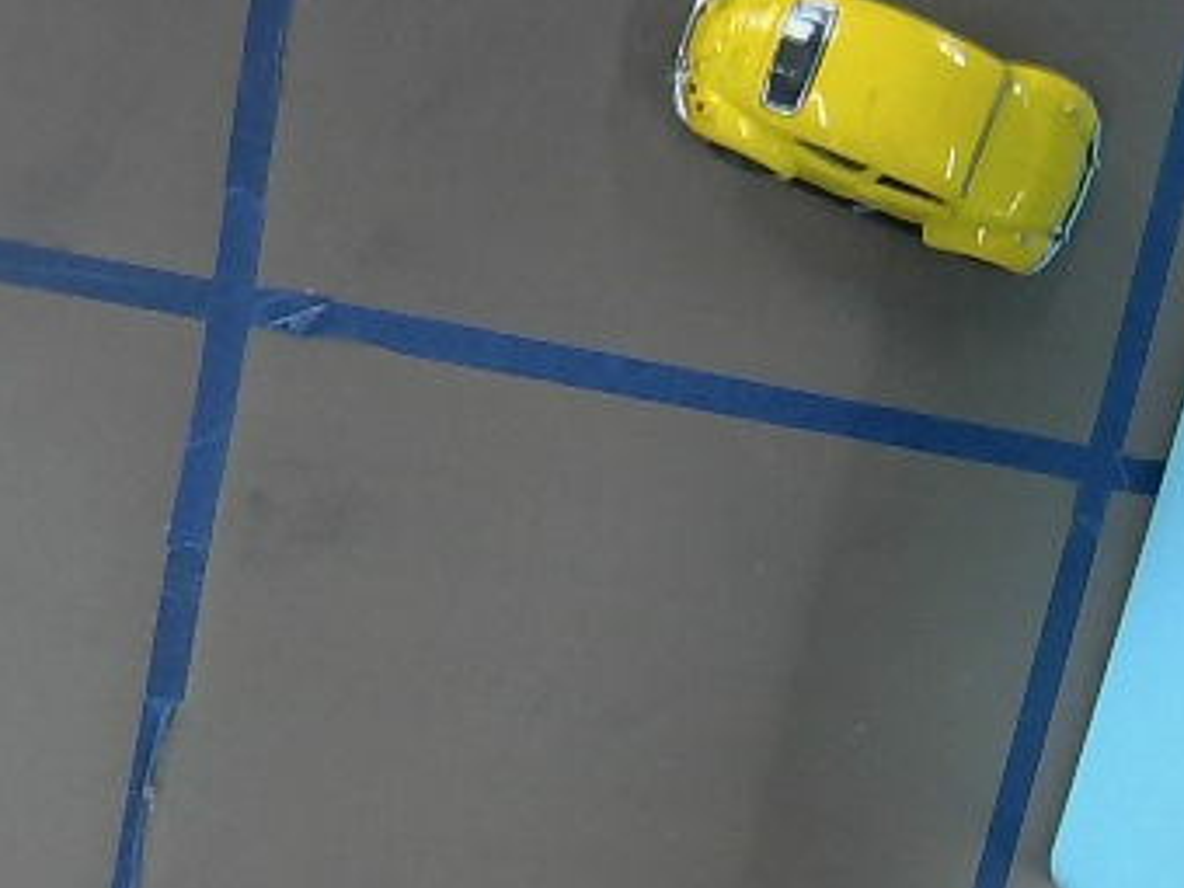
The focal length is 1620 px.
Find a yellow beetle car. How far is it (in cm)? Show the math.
Position in the image: (813, 78)
Endpoints: (689, 21), (1080, 198)
Span in the image = sqrt((1080 - 689)^2 + (198 - 21)^2) = 429 px
True span ≈ 10.6 cm
Depth = focal length * true span / span in the image = 1620 * 10.6 / 429 = 40.0 cm
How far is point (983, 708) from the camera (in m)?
0.46
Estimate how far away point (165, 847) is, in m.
0.43
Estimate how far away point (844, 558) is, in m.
0.44
